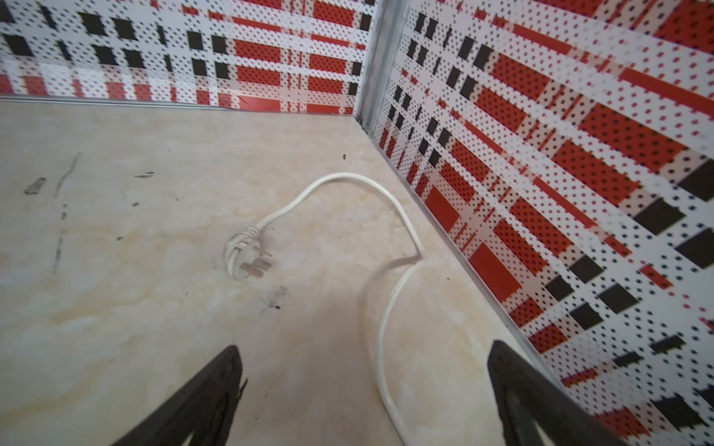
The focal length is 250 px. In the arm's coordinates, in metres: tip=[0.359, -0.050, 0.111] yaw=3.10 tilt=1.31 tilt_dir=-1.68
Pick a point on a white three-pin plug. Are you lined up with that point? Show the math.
White three-pin plug: pixel (244, 258)
Going straight down, the gripper lands at: (321, 423)
Error right in the image ≈ -0.076 m
Error up in the image ≈ 0.093 m
Image right, in the arm's axes = (cos(yaw), sin(yaw)) = (cos(3.10), sin(3.10)) = (-0.999, 0.042)
Image up, in the arm's axes = (-sin(yaw), cos(yaw)) = (-0.042, -0.999)
Move = error right × image right + error up × image up = -0.076 × (-0.999, 0.042) + 0.093 × (-0.042, -0.999) = (0.072, -0.096) m
Target = tip + move = (0.359, -0.050) + (0.072, -0.096) = (0.431, -0.146) m
Distance to move = √(0.072² + (-0.096)²) = 0.120 m
Lined up (within 0.02 m)? 0.120 ≥ 0.02, so no
